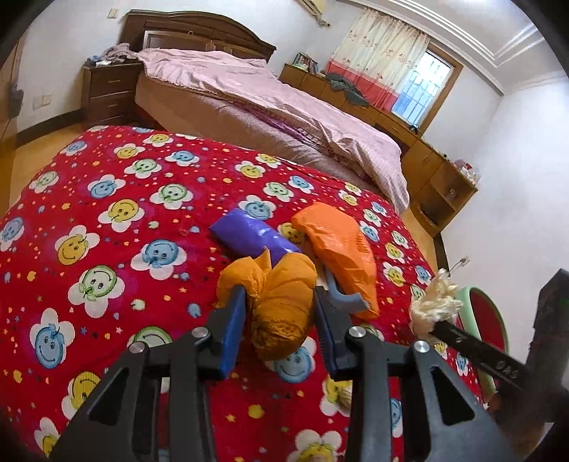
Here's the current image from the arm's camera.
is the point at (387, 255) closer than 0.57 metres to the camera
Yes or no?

yes

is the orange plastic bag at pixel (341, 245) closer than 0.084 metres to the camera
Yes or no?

no

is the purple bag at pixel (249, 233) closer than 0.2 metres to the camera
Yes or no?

yes

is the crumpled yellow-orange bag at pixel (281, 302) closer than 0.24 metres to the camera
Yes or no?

yes

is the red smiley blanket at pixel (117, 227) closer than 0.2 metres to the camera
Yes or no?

yes

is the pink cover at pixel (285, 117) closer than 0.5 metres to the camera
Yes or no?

no

